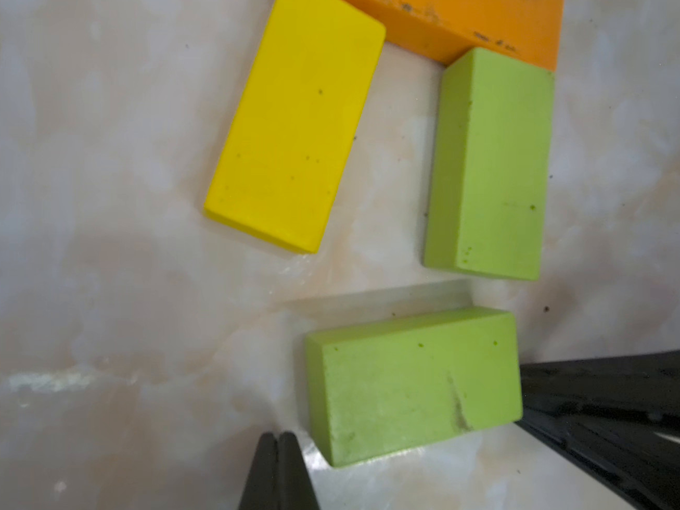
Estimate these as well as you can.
distance from camera to point column 373, row 95?
A. 11 cm
B. 8 cm
Answer: A
Give me the depth of the table at column 0, row 221.
A. 7 cm
B. 2 cm
C. 4 cm
Answer: A
How far is point column 14, row 166 away from the lime green block at column 412, row 384?
A. 11 cm
B. 8 cm
Answer: A
Would you say the orange block at column 460, row 0 or the yellow block at column 297, row 115 is farther from the camera?
A. the yellow block
B. the orange block
Answer: B
